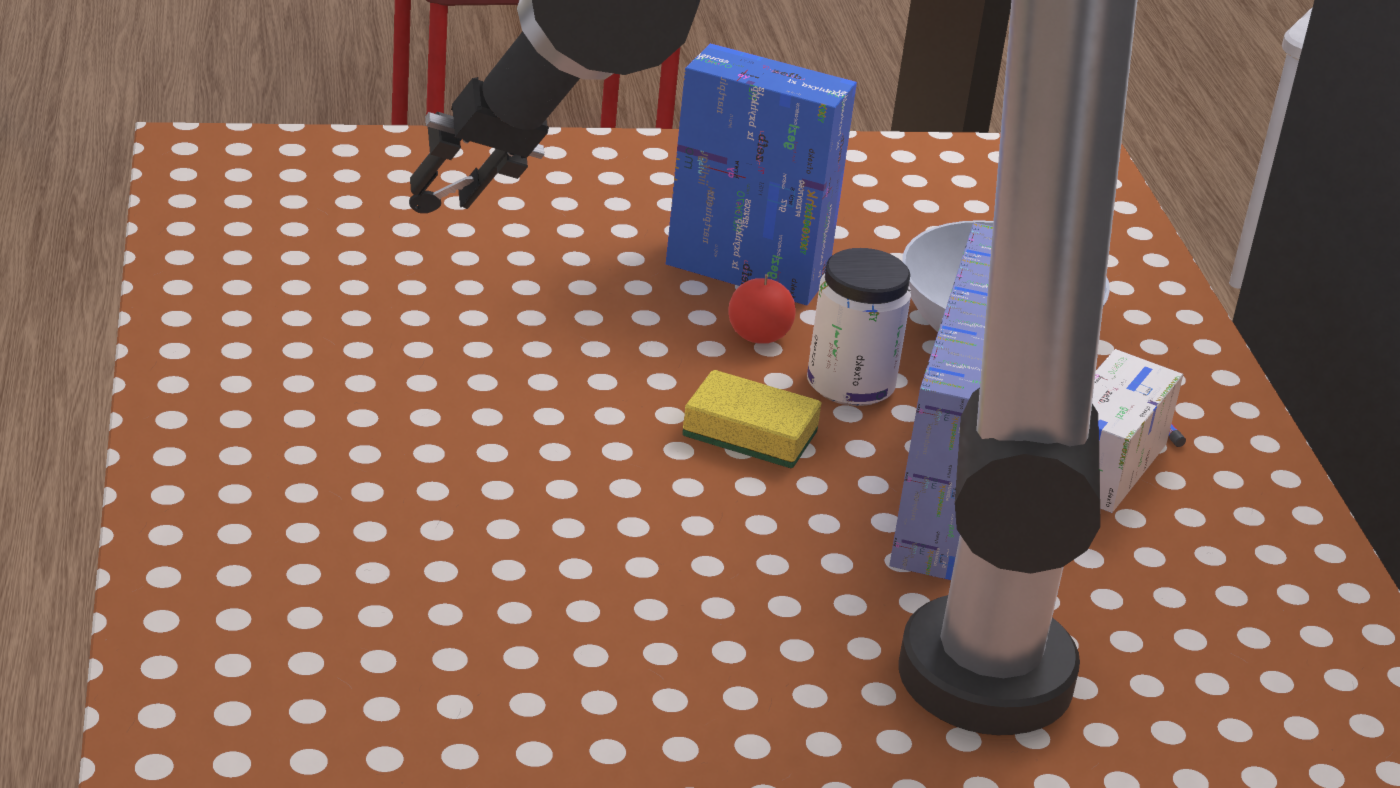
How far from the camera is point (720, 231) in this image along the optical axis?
225.9cm

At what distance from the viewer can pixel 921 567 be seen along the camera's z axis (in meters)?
1.930

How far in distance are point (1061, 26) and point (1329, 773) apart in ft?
2.073

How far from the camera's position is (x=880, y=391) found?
6.960ft

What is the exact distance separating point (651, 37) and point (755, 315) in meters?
0.727

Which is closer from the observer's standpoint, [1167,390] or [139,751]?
[139,751]

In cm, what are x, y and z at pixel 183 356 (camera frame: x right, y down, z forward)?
(-45.1, -3.3, 209.4)

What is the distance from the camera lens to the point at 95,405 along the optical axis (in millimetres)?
3488

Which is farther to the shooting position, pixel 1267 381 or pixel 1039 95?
pixel 1267 381

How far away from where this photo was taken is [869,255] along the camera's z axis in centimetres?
210.8

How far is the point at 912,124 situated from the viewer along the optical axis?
12.913ft

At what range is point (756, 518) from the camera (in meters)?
1.975

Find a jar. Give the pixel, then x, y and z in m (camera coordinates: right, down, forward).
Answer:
(859, 326), at (0.138, -0.058, 2.076)

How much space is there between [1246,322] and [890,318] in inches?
32.70

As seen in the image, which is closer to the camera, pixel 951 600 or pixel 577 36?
pixel 577 36

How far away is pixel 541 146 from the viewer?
163.6cm

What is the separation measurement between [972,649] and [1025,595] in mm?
66

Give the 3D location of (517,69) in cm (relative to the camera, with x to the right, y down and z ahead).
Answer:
(-11.7, -20.9, 154.5)
